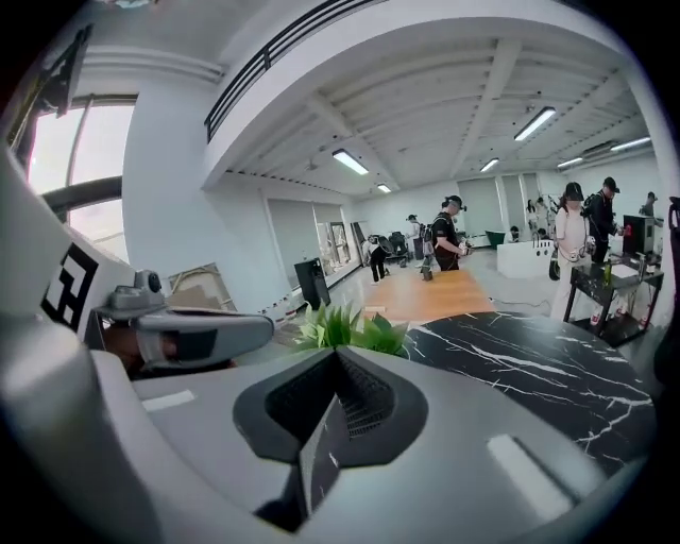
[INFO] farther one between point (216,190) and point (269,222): Point (269,222)
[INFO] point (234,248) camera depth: 238 cm
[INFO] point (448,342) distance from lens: 41 cm
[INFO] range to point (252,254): 268 cm
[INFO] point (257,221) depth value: 280 cm
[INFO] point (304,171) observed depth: 305 cm
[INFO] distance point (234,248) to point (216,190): 100 cm
